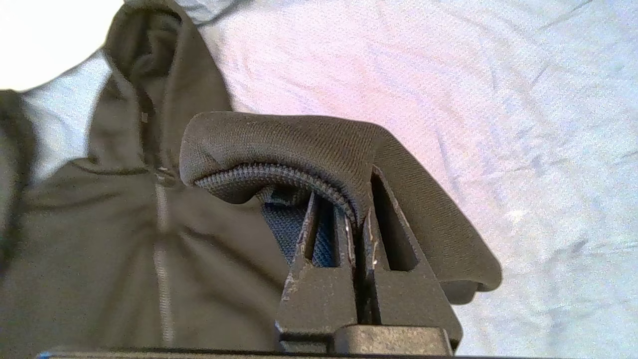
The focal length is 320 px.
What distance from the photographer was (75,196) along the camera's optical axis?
456 millimetres

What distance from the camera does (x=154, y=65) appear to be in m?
0.46

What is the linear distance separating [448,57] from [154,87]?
16.35 inches

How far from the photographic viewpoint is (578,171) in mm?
375

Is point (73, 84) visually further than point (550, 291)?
Yes

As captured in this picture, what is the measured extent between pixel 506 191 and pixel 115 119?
53.5 cm

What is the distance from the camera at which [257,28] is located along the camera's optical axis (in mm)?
485

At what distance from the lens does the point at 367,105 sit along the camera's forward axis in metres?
0.44

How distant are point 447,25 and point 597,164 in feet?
0.83

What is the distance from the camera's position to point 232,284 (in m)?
0.39

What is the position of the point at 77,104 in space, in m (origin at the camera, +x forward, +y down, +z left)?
(0.491, -0.116, 0.373)

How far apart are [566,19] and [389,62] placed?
226mm

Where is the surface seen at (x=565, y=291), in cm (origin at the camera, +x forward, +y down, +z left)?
(34.3, 12.1, -26.8)

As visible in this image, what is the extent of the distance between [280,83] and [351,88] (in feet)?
0.34

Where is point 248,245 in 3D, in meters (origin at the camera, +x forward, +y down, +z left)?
(0.400, 0.081, 0.088)

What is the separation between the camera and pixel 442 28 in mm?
433

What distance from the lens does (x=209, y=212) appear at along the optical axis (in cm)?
41.6

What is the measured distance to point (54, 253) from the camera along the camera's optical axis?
1.416 feet

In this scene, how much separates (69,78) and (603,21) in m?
0.75

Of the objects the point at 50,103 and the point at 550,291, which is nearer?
the point at 550,291
